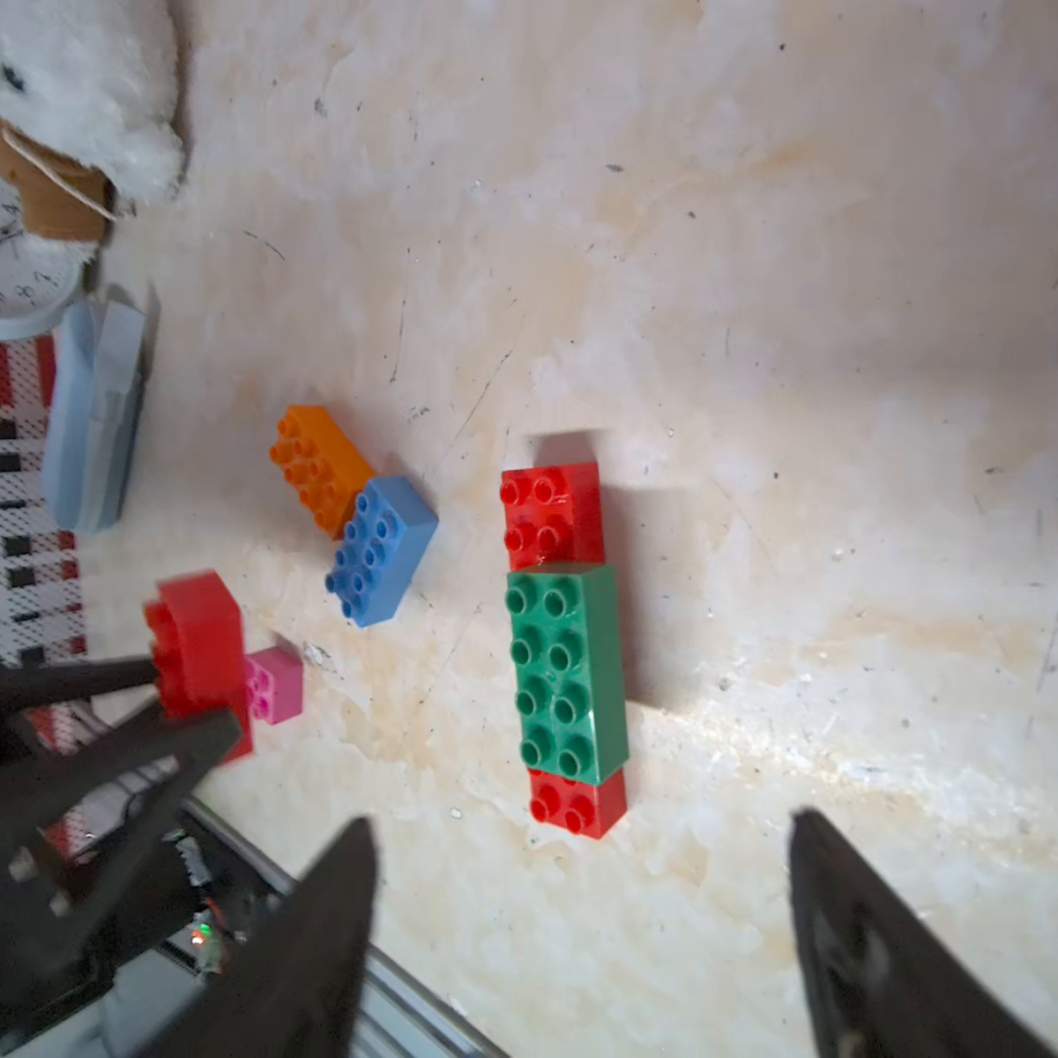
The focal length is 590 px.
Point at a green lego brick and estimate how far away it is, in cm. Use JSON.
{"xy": [563, 597], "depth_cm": 18.6}
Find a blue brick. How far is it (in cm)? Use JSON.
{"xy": [393, 523], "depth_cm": 26.5}
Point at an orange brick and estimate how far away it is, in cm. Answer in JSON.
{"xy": [316, 457], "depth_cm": 29.5}
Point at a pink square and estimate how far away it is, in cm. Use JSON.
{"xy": [276, 666], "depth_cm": 35.4}
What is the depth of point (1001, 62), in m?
0.14
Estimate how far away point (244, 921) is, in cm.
42.2
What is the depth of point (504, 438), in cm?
24.9
